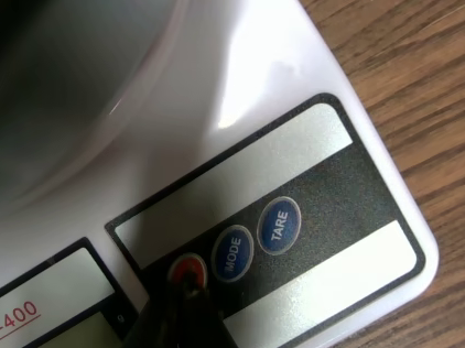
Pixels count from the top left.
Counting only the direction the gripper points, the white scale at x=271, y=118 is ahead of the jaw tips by 17 millimetres.
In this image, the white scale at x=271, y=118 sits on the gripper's right.
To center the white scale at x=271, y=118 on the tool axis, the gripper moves 23 millimetres right and 45 millimetres up.
